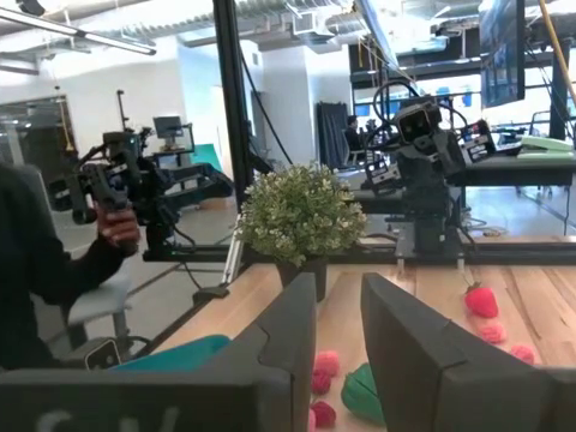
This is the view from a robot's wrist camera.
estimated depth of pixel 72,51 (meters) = 4.78
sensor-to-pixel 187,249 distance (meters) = 0.94
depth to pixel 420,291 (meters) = 0.62
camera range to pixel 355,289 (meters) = 0.65
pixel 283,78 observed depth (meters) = 4.79
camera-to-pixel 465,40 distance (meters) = 4.58
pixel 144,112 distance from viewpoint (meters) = 4.92
